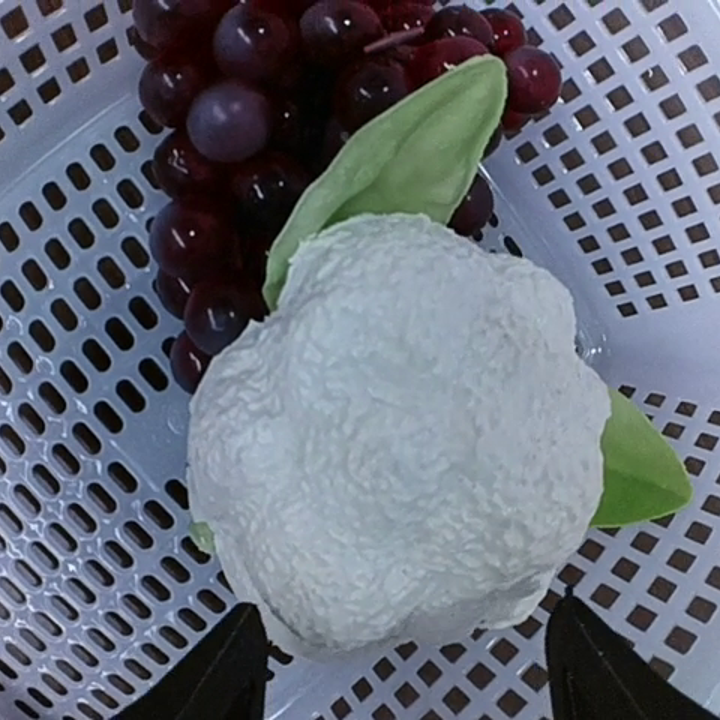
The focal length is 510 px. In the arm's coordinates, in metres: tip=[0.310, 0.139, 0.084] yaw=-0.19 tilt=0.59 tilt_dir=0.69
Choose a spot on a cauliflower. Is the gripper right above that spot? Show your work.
Cauliflower: at (390, 435)
Where the gripper would land: (405, 628)
Offset right in the picture ≈ -0.007 m
Offset up in the picture ≈ 0.041 m
Picture right, in the arm's axes = (cos(yaw), sin(yaw)) = (cos(-0.19), sin(-0.19)) = (0.982, -0.189)
Picture up, in the arm's axes = (-sin(yaw), cos(yaw)) = (0.189, 0.982)
Move = offset right * picture right + offset up * picture up = -0.007 * (0.982, -0.189) + 0.041 * (0.189, 0.982) = (0.001, 0.042) m
Goal = tip + move = (0.310, 0.139) + (0.001, 0.042) = (0.311, 0.181) m
Distance to move = sqrt(0.001^2 + 0.042^2) = 0.042 m
Lined up (within 0.02 m)? 0.042 >= 0.02, so no
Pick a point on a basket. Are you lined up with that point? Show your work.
Basket: at (690, 225)
Where the gripper would land: (405, 628)
Offset right in the picture ≈ 0.110 m
Offset up in the picture ≈ 0.097 m
Picture right, in the arm's axes = (cos(yaw), sin(yaw)) = (cos(-0.19), sin(-0.19)) = (0.982, -0.189)
Picture up, in the arm's axes = (-sin(yaw), cos(yaw)) = (0.189, 0.982)
Move = offset right * picture right + offset up * picture up = 0.110 * (0.982, -0.189) + 0.097 * (0.189, 0.982) = (0.126, 0.074) m
Goal = tip + move = (0.310, 0.139) + (0.126, 0.074) = (0.436, 0.213) m
Distance to move = sqrt(0.126^2 + 0.074^2) = 0.146 m
Lined up (within 0.02 m)? 0.146 >= 0.02, so no
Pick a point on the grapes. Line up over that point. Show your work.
Grapes: at (254, 96)
Where the gripper would land: (405, 628)
Offset right in the picture ≈ -0.028 m
Offset up in the picture ≈ 0.112 m
Picture right, in the arm's axes = (cos(yaw), sin(yaw)) = (cos(-0.19), sin(-0.19)) = (0.982, -0.189)
Picture up, in the arm's axes = (-sin(yaw), cos(yaw)) = (0.189, 0.982)
Move = offset right * picture right + offset up * picture up = -0.028 * (0.982, -0.189) + 0.112 * (0.189, 0.982) = (-0.006, 0.115) m
Goal = tip + move = (0.310, 0.139) + (-0.006, 0.115) = (0.304, 0.254) m
Distance to move = sqrt((-0.006)^2 + 0.115^2) = 0.115 m
Lined up to begin with (within 0.02 m)? 0.115 >= 0.02, so no
